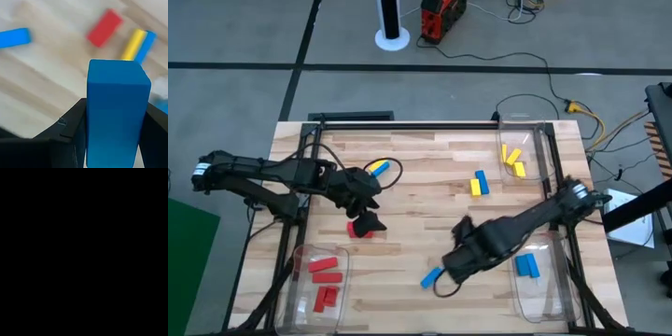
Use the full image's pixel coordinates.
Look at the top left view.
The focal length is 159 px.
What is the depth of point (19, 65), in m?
0.28
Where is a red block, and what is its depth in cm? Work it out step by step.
Position in the image: (105, 28)
Edge pixels: (91, 43), (116, 13)
Size in pixels = √((116 - 91)² + (43 - 13)²) = 39 px
Real size ≈ 6.3 cm
Depth = focal length · real size / size in pixels = 159 · 6.3 / 39 = 25.7 cm
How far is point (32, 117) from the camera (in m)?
0.32
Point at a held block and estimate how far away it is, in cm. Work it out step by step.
Position in the image: (116, 114)
Edge pixels: (87, 113), (144, 114)
Size in pixels = √((144 - 87)² + (114 - 113)²) = 57 px
Real size ≈ 2.9 cm
Depth = focal length · real size / size in pixels = 159 · 2.9 / 57 = 8.1 cm
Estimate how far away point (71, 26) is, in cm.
26.8
